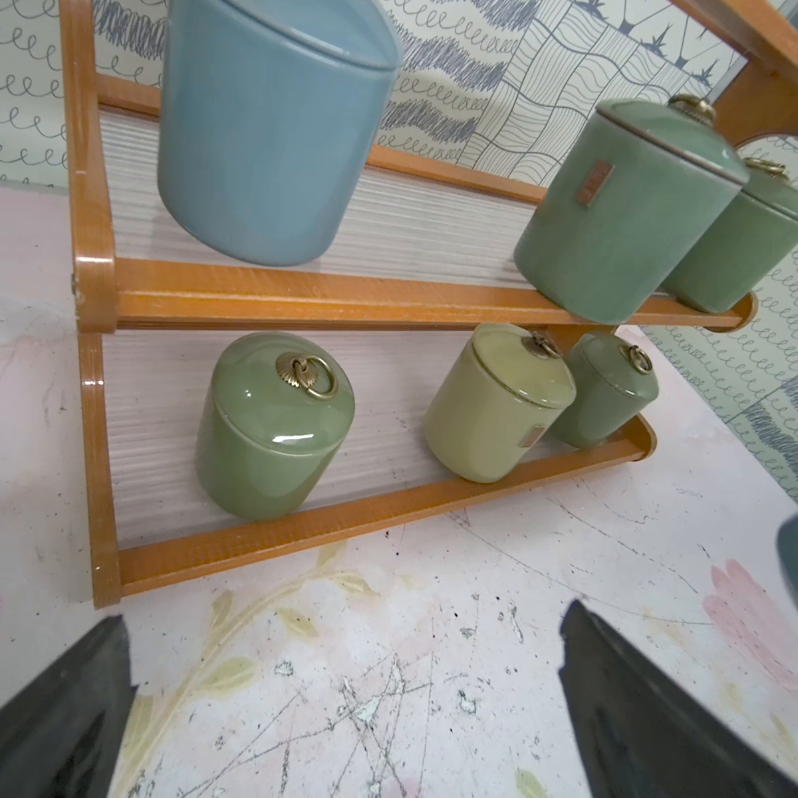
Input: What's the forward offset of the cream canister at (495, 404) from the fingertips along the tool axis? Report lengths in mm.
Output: 195 mm
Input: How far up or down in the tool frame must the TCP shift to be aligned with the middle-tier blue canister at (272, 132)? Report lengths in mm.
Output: 91 mm up
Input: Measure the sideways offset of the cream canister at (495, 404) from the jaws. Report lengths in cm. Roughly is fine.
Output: 10 cm right
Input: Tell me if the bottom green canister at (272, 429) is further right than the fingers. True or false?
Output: false
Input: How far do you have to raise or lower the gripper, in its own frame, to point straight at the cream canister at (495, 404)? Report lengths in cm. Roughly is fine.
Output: 5 cm down
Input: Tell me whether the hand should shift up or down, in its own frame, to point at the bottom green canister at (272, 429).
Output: down
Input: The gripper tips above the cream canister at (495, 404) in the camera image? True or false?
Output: false
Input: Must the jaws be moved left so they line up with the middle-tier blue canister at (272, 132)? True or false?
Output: true
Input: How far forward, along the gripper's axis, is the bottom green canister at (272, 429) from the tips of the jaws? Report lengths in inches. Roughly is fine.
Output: 5 in
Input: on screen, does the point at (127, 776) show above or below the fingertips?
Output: below
